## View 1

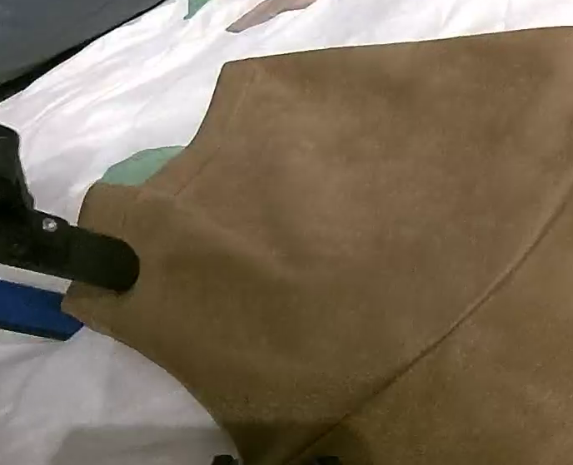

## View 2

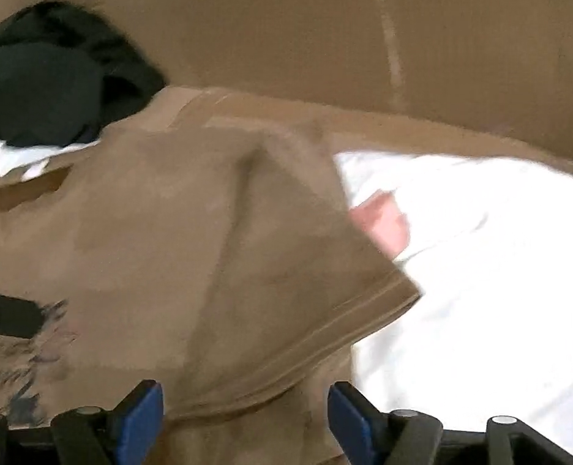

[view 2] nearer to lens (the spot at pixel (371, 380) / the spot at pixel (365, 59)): the spot at pixel (371, 380)
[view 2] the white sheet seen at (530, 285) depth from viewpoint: 22 centimeters
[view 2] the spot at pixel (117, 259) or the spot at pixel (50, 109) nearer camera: the spot at pixel (117, 259)
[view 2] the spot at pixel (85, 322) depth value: 27 centimeters
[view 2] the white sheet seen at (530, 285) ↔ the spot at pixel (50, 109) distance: 47 centimeters
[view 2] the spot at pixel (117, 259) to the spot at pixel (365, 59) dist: 24 centimeters
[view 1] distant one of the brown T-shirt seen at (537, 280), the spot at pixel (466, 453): the brown T-shirt seen at (537, 280)
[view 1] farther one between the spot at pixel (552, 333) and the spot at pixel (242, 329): the spot at pixel (242, 329)
